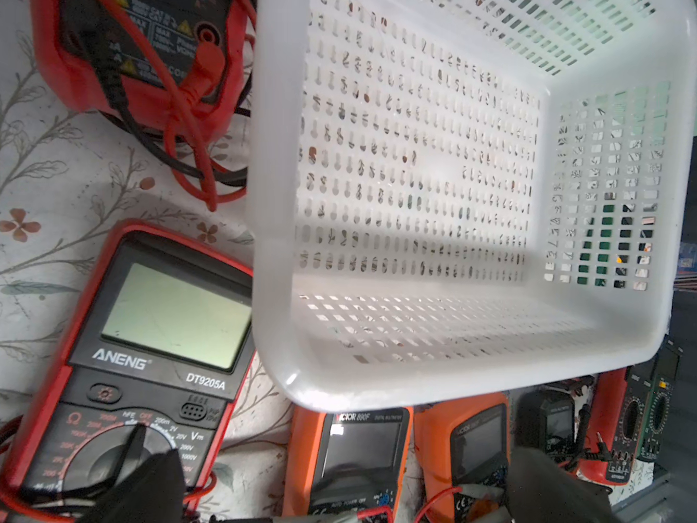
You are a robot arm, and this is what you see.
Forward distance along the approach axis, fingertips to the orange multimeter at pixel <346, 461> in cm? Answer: 8.6 cm
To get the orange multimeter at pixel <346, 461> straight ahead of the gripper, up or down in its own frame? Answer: Down
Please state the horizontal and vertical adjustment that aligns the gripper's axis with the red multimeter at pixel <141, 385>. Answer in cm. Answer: Left by 9.4 cm, then down by 3.1 cm
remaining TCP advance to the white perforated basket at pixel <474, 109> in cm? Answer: 26.3 cm
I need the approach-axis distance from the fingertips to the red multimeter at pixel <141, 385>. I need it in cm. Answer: 6.2 cm
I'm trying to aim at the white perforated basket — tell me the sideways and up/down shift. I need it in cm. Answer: Right by 11.5 cm, then up by 6.8 cm
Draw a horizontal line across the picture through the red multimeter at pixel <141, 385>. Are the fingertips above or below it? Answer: Below
